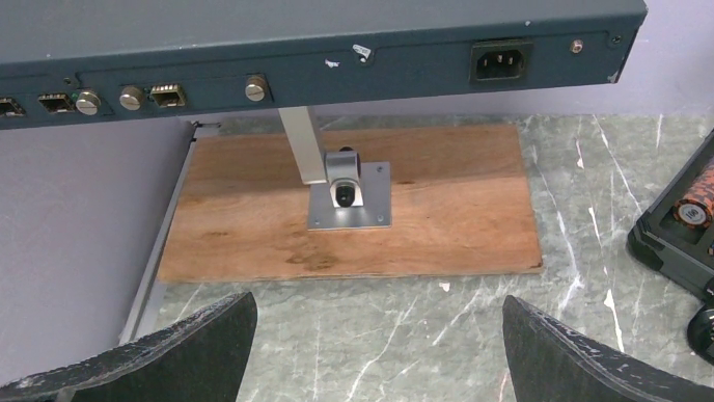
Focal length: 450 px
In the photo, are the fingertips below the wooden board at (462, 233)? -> Yes.
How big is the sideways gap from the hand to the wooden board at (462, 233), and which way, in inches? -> 3.2 inches to the right.
